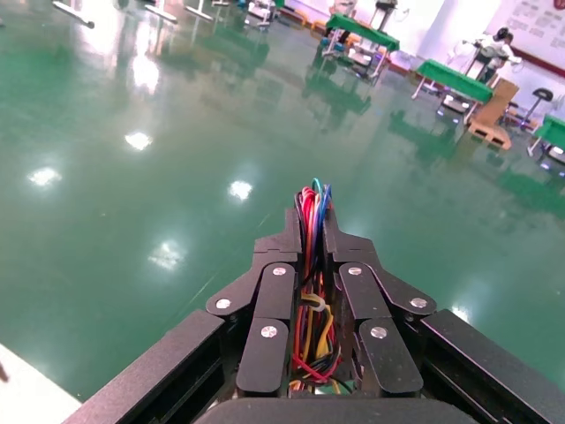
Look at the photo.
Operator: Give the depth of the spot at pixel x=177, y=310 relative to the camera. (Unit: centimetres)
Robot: 142 centimetres
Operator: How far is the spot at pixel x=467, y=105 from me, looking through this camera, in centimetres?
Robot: 593 centimetres
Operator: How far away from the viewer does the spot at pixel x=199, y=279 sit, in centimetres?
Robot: 157 centimetres
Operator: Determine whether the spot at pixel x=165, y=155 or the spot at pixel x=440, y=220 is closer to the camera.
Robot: the spot at pixel x=165, y=155
